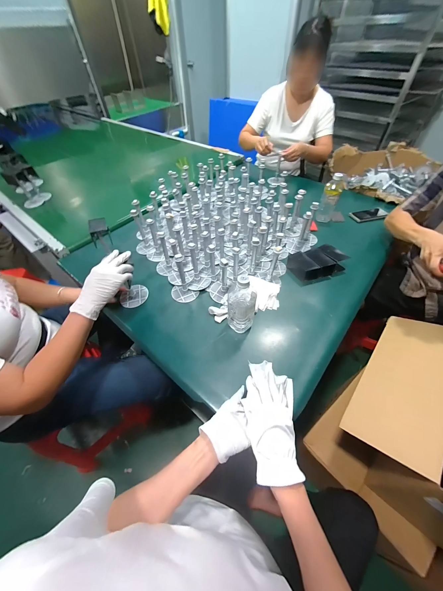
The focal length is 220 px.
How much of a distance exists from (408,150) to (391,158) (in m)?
0.09

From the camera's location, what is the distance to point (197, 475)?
379 millimetres

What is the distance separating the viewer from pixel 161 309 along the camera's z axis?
698 mm

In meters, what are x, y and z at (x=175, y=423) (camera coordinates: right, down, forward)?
(-0.244, 0.678, 1.153)

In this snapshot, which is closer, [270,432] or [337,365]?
[270,432]

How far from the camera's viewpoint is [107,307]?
72.1 cm

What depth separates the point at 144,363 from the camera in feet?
2.24

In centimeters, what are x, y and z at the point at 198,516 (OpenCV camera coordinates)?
(-4.5, 43.3, 42.7)

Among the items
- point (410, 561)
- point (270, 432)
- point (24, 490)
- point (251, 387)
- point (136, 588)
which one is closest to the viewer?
point (136, 588)

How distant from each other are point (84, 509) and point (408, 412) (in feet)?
2.27

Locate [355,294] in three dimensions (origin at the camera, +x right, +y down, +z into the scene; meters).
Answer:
(0.440, -0.003, 0.713)

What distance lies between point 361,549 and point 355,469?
8.65 inches

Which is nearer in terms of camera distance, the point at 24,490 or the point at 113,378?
the point at 113,378

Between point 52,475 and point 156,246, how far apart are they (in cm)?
132.0

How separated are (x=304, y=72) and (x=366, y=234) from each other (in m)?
0.94

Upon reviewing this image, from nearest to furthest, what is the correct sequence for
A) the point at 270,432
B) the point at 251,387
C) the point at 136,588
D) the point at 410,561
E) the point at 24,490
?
the point at 136,588, the point at 270,432, the point at 251,387, the point at 410,561, the point at 24,490

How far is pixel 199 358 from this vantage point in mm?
607

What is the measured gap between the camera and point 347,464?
2.451ft

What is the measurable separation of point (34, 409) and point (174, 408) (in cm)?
78.2

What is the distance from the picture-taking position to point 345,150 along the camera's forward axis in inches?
60.03

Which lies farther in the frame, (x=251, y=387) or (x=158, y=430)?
(x=158, y=430)

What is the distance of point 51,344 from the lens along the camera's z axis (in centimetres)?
49.6

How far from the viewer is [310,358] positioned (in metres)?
0.58
